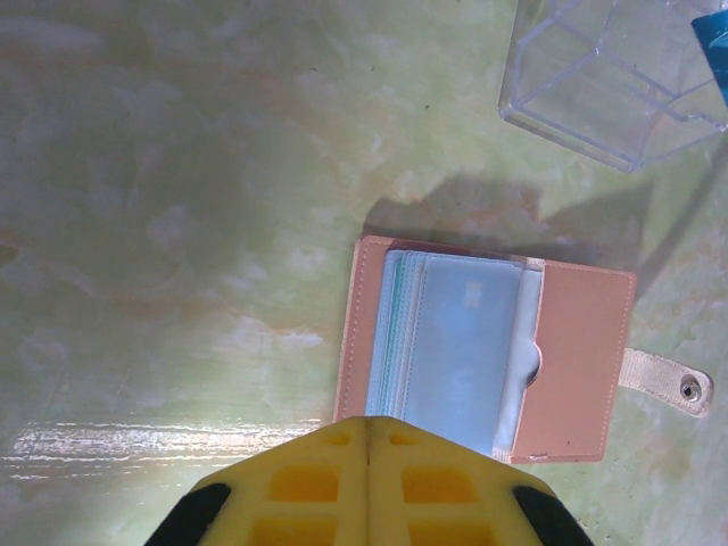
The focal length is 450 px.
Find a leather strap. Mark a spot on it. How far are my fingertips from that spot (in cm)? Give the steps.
Where the fingertips would meet: at (369, 412), depth ≈ 9.5 cm
Leather strap: at (684, 387), depth ≈ 21.4 cm
Forward = object depth - fingertip depth = 21.4 - 9.5 = 11.9 cm
Right of the fingertips ≈ 15.4 cm
Down from the fingertips ≈ 2.6 cm
Distance = √(forward² + right² + down²) = √(11.9² + 15.4² + 2.6²) = 19.6 cm
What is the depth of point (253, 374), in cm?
16.7
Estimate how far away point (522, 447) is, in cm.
22.4
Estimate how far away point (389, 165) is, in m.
0.18
